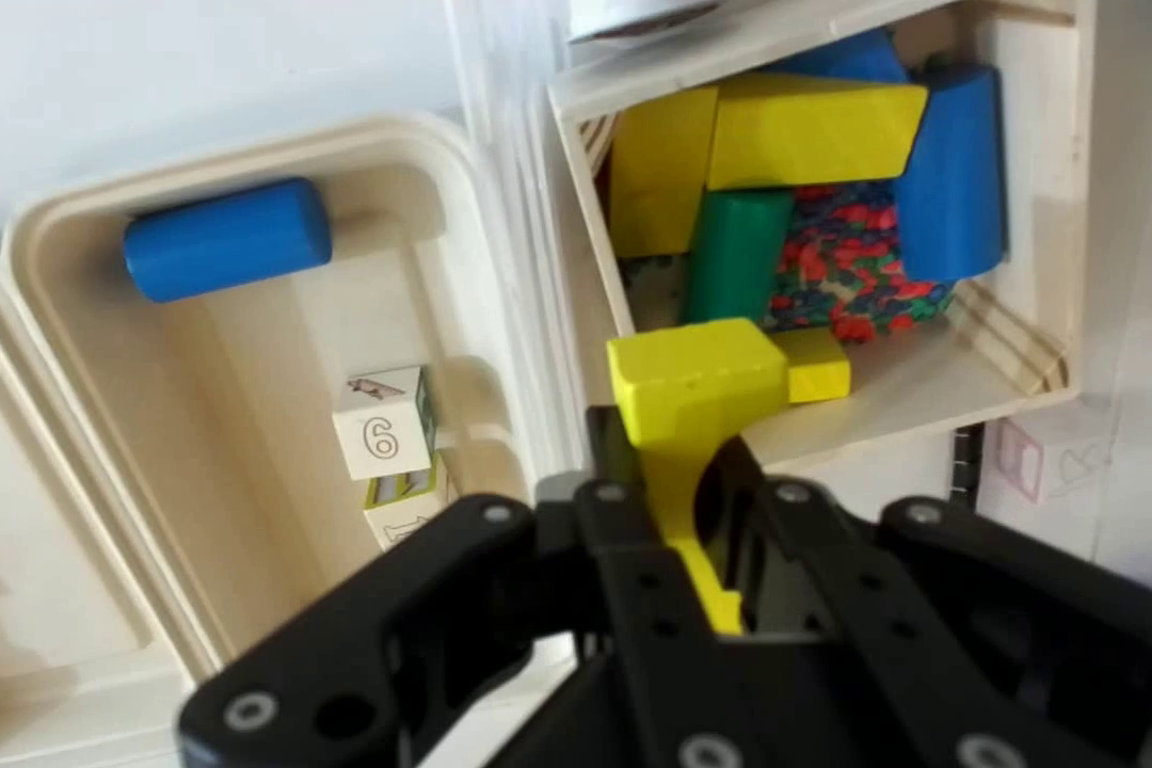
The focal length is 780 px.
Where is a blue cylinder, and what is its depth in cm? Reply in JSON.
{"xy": [218, 243], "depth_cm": 25.4}
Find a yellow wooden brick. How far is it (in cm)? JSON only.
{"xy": [658, 161], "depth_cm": 24.1}
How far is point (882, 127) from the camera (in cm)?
22.8
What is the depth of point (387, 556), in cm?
11.1
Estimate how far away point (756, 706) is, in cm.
8.5
